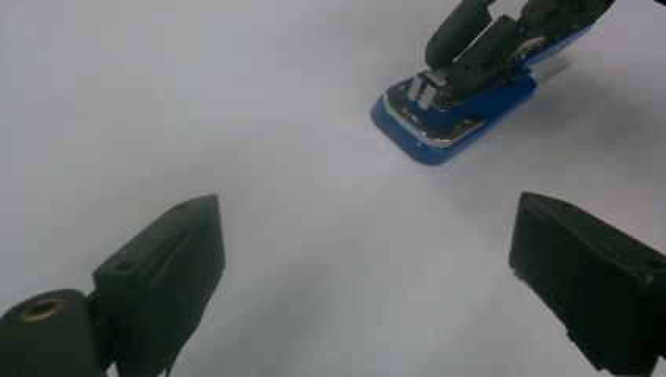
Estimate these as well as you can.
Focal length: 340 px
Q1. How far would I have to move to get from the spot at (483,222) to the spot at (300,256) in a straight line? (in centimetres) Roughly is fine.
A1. 10 cm

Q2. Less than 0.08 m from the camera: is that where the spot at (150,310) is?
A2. Yes

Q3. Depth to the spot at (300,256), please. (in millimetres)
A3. 156 mm

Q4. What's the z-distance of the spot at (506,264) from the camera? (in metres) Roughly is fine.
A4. 0.17 m

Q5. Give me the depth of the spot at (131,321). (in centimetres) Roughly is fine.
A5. 6 cm

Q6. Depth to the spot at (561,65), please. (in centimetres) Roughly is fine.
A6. 30 cm

